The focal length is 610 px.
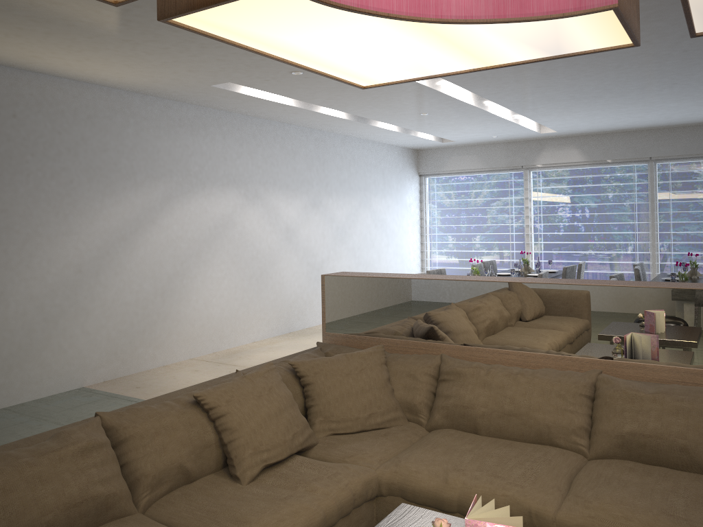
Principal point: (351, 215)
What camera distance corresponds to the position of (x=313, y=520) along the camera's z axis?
1.92 m

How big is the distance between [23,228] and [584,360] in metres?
4.01

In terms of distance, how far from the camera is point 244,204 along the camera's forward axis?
21.7 feet

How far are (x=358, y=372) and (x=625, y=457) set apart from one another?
1105mm

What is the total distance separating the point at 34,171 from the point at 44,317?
1.12 m

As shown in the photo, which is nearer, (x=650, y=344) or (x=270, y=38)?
(x=270, y=38)

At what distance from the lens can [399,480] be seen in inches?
86.5

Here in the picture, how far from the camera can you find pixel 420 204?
406 inches

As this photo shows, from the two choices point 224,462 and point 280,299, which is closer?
point 224,462

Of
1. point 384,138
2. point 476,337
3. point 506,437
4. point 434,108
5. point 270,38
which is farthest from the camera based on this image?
point 384,138

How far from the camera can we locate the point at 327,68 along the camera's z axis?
238 cm

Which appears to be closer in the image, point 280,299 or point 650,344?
point 650,344

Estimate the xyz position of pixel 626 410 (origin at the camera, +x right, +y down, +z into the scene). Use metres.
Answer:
(1.03, 0.73, 2.27)

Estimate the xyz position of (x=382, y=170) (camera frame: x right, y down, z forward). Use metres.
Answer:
(0.47, -0.69, 9.23)

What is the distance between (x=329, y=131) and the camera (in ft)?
26.1

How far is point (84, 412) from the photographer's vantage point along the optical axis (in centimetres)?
427

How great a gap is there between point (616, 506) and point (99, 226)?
4.44 meters

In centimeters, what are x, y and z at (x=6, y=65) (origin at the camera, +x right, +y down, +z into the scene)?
(-253, -110, 445)

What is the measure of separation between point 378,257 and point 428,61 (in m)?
6.86

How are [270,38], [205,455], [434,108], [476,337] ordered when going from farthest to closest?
[434,108] > [476,337] > [205,455] > [270,38]

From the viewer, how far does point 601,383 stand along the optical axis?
2422 mm

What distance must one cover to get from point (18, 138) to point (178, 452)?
134 inches

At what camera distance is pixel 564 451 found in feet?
7.66
